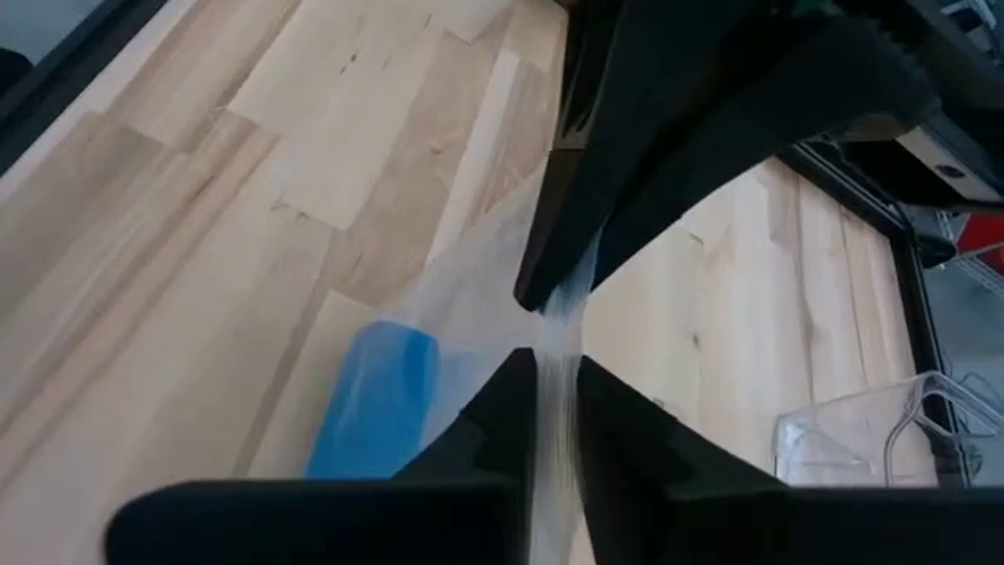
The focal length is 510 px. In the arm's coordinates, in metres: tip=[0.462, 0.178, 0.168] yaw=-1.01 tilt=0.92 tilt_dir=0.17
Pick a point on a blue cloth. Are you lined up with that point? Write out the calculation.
Blue cloth: pixel (367, 438)
Going straight down, the gripper lands at: (384, 460)
Error right in the image ≈ -0.008 m
Error up in the image ≈ 0.008 m
Image right, in the arm's axes = (cos(yaw), sin(yaw)) = (cos(-1.01), sin(-1.01)) = (0.532, -0.847)
Image up, in the arm's axes = (-sin(yaw), cos(yaw)) = (0.847, 0.532)
Move = error right × image right + error up × image up = -0.008 × (0.532, -0.847) + 0.008 × (0.847, 0.532) = (0.003, 0.011) m
Target = tip + move = (0.462, 0.178) + (0.003, 0.011) = (0.465, 0.189) m
Distance to move = √(0.003² + 0.011²) = 0.011 m
Lined up (within 0.02 m)? 0.011 < 0.02, so yes
